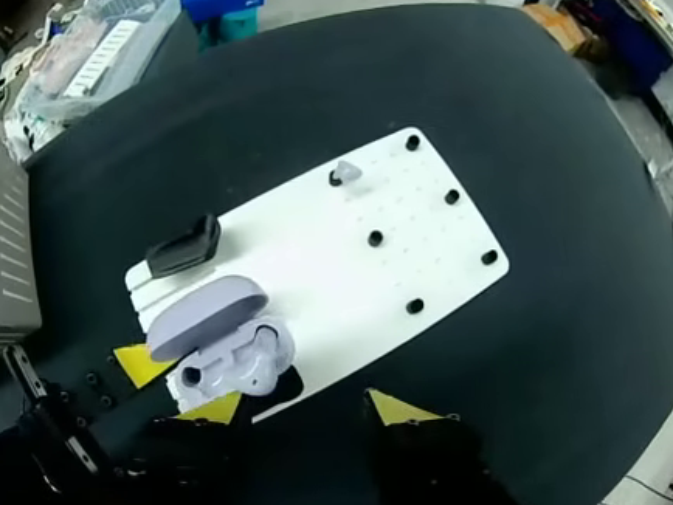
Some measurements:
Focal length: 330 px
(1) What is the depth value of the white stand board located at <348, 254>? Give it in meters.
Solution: 0.254 meters
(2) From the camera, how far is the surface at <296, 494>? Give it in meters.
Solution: 0.208 meters
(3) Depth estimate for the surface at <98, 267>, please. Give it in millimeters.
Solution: 249 millimeters
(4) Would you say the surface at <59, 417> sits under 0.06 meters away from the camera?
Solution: nope
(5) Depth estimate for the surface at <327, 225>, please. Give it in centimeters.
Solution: 25.9 centimeters
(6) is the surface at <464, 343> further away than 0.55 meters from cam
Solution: nope
